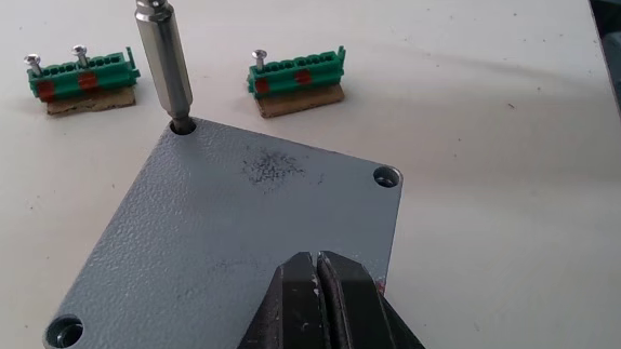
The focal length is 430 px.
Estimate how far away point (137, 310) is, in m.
0.099
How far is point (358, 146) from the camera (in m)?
0.201
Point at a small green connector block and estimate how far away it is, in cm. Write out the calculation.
Position in the image: (66, 81)
Edges: (31, 88), (135, 65)
Apparent span = √((135 - 31)² + (88 - 65)²) = 107 px
Physical span ≈ 4.8 cm
Distance from the camera = focal length × physical span / apparent span = 430 × 4.8 / 107 = 19.3 cm
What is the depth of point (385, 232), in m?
0.113
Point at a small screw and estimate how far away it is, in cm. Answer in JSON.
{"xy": [32, 59], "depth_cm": 18.8}
